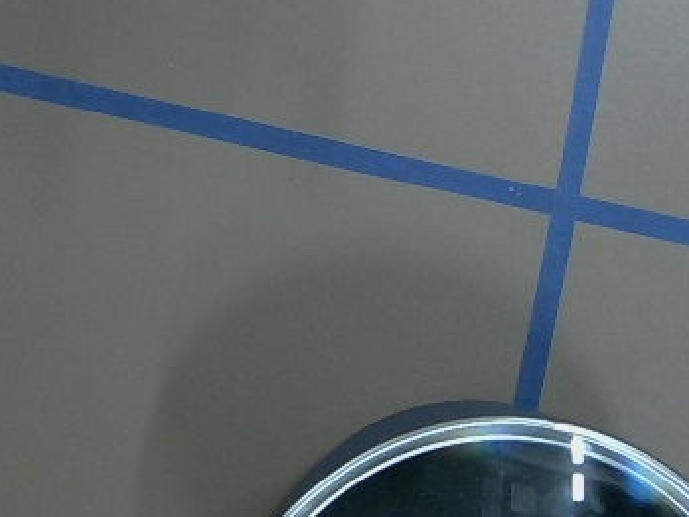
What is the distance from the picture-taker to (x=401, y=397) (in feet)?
1.165

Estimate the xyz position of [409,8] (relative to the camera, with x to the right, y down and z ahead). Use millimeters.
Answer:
(26, -99, 357)

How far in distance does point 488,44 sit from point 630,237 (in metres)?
0.095

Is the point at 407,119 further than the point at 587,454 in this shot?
Yes

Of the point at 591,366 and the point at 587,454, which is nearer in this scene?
the point at 587,454

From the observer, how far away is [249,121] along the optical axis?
0.356 meters

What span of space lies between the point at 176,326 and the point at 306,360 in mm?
51

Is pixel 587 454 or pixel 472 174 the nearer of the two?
pixel 587 454

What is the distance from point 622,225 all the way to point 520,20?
0.300 feet

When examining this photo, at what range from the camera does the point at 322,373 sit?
0.355m

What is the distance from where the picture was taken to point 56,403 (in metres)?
0.354

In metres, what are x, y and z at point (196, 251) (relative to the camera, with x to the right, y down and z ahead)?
(-0.056, -0.003, 0.355)

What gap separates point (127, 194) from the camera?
1.166 feet

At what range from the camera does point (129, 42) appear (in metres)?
0.356

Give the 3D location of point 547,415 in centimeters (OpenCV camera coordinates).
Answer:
(7.9, 6.1, 35.5)

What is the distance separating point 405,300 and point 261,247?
0.059m

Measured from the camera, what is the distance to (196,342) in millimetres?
355

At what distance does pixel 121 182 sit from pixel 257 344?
0.265 feet

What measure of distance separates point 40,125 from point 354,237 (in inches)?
4.98

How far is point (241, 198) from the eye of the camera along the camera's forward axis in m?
0.356

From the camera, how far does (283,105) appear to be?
0.356 meters
